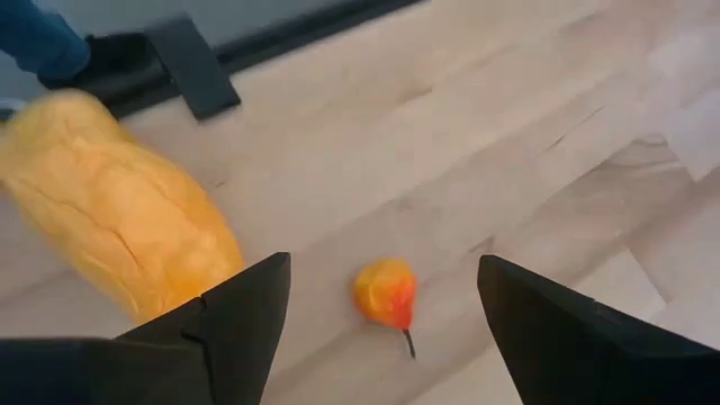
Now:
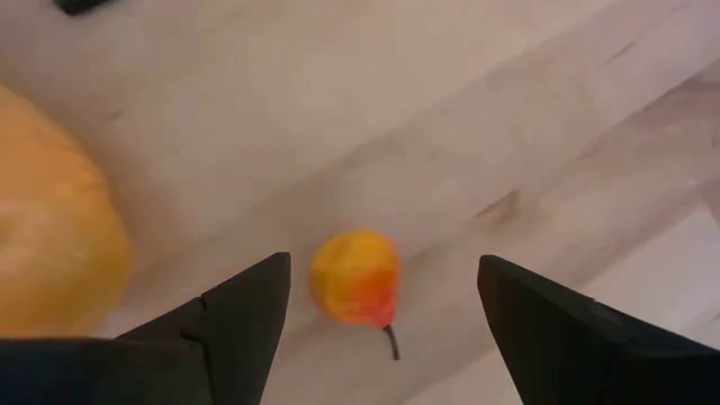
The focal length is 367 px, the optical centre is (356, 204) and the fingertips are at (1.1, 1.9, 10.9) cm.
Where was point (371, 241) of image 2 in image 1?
[397, 262]
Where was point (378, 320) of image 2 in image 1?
[401, 324]
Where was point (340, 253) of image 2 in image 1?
[376, 271]
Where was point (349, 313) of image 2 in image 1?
[382, 313]
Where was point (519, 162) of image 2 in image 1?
[492, 216]
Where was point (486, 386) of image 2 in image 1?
[482, 382]
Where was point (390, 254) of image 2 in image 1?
[410, 273]
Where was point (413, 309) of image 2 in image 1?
[424, 319]
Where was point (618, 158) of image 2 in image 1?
[560, 214]
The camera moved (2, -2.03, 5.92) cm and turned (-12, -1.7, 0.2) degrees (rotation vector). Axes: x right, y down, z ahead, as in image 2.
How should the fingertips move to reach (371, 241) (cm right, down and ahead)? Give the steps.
Same point in image 1: (397, 262)
Lens distortion: small
Corrected for the turn = (397, 262) rotated by (12, 1.7, -0.2) degrees = (408, 185)
Shift in y = 185 - 241 = -56 px
Pixels from centre = 185 - 204 = -19 px
Depth = (focal length · move down - pixels from centre · move ahead) / shift = (367 · (-2.03) - (-19) · 5.92) / (-56) = (-745.01 - (-112.48)) / (-56) = -632.53 / (-56) = 11.3 cm
Right of the camera = (x - centre x) · depth / focal length = (371 - 356) · 11.3 / 367 = 0.5 cm
Down from the camera = (y - centre y) · depth / focal length = (241 - 204) · 11.3 / 367 = 1.1 cm
Offset = (right, down, depth) - fingertips = (0.5, 1.1, 11.3) - (1.1, 1.9, 10.9) = (-0.6, -0.8, 0.4) cm
Between the fingers? maybe
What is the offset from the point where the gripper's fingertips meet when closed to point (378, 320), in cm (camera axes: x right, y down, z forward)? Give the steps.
Same point in image 1: (401, 324)
Lens distortion: small
Corrected for the turn = (401, 324) rotated by (12, 1.7, -0.2) degrees = (410, 243)
Shift in y = 243 - 320 = -77 px
Pixels from centre = 243 - 204 = 39 px
Depth = (focal length · move down - pixels from centre · move ahead) / shift = (367 · (-2.03) - 39 · 5.92) / (-77) = (-745.01 - 230.88) / (-77) = -975.89 / (-77) = 12.7 cm
Right of the camera = (x - centre x) · depth / focal length = (378 - 356) · 12.7 / 367 = 0.8 cm
Down from the camera = (y - centre y) · depth / focal length = (320 - 204) · 12.7 / 367 = 4.0 cm
Offset = (right, down, depth) - fingertips = (0.8, 4.0, 12.7) - (1.1, 1.9, 10.9) = (-0.3, 2.1, 1.8) cm
Between the fingers? no
